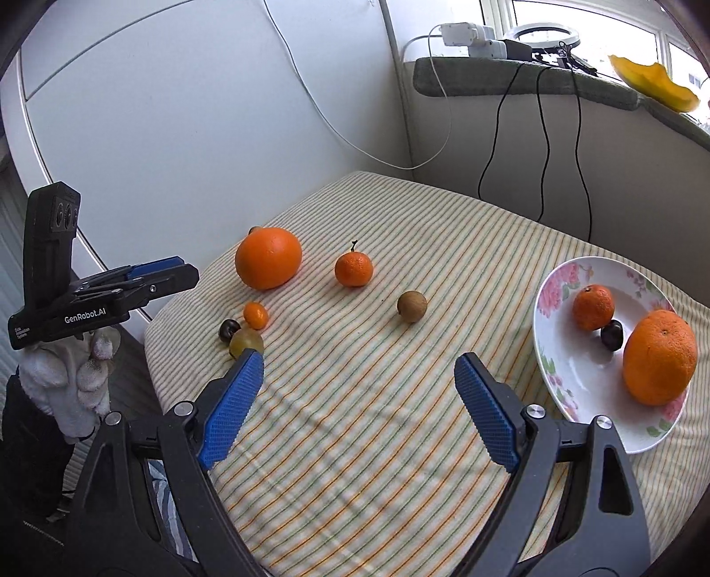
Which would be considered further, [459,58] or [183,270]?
[459,58]

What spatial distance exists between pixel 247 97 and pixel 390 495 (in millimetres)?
461

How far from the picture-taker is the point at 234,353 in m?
0.21

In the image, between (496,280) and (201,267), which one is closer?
(496,280)

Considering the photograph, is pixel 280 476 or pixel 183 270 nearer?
pixel 280 476

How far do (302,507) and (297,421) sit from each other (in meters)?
0.07

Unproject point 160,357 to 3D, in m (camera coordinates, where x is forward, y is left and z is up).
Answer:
(0.253, 0.232, -0.091)

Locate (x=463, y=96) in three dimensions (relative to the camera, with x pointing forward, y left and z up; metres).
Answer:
(0.374, -0.188, 0.322)

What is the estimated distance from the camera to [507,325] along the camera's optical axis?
0.653 feet

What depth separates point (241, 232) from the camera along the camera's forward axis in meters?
0.39

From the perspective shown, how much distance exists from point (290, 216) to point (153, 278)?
0.27 m

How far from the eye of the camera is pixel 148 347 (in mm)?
268

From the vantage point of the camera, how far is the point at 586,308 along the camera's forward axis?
0.509 ft

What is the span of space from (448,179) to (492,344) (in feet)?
1.38

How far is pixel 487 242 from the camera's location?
27.1 cm

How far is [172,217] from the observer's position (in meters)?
0.31

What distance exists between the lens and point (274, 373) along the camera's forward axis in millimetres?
213
